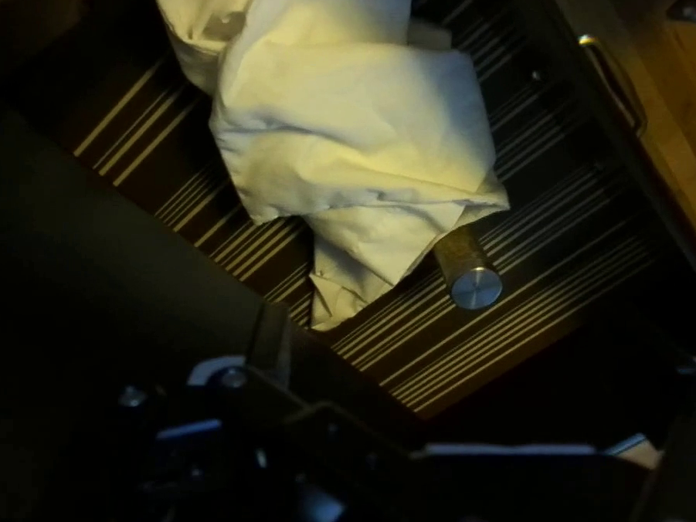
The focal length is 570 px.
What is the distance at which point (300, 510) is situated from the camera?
0.327ft

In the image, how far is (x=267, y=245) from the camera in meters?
0.543

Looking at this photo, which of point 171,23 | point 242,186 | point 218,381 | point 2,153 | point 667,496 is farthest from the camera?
point 242,186

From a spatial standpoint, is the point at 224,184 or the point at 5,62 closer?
the point at 5,62

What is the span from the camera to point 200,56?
1.207ft

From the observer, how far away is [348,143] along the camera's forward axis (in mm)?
412

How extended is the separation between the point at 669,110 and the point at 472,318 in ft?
3.360

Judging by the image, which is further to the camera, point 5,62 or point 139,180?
point 139,180

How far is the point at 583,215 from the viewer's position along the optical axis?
563 mm

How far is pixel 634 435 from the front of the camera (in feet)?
1.843

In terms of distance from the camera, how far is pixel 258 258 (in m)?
0.549

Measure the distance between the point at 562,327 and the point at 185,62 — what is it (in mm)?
483

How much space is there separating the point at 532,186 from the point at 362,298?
195 mm

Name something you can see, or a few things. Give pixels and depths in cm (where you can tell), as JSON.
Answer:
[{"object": "crumpled white cloth", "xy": [358, 127], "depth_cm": 40.7}, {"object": "glass jar", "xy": [461, 254]}]

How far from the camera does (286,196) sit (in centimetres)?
42.4

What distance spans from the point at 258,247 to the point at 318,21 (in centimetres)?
22.8

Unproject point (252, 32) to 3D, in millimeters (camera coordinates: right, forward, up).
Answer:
(-59, 350, 141)

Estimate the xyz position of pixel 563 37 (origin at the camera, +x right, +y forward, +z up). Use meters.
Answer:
(0.138, 0.369, 0.143)
